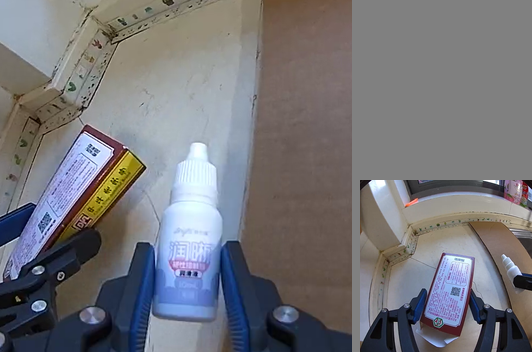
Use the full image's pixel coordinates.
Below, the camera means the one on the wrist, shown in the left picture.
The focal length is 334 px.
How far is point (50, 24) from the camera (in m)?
0.31
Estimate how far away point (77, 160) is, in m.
0.19
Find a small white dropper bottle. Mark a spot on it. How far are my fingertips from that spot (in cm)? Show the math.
Where the fingertips would meet: at (188, 256), depth ≈ 12.9 cm
Small white dropper bottle: at (190, 225), depth ≈ 11.7 cm
Ahead = object depth - fingertip depth = 11.7 - 12.9 = -1.2 cm
Right of the fingertips ≈ 0.1 cm
Down from the fingertips ≈ -1.5 cm
Straight-line distance = √(ahead² + right² + down²) = √((-1.2)² + 0.1² + (-1.5)²) = 1.9 cm
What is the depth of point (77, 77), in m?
0.33
